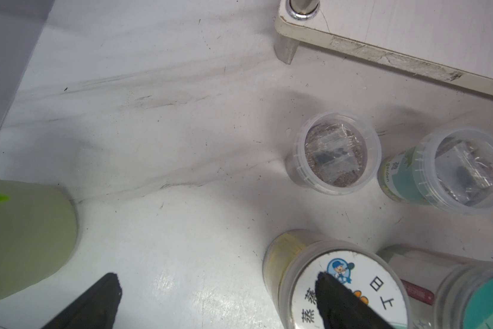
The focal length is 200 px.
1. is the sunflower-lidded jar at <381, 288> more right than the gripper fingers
yes
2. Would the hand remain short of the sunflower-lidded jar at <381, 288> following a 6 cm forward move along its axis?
no
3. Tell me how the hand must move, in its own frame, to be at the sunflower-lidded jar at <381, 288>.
10.8 cm right, 3.9 cm down and 2.4 cm forward
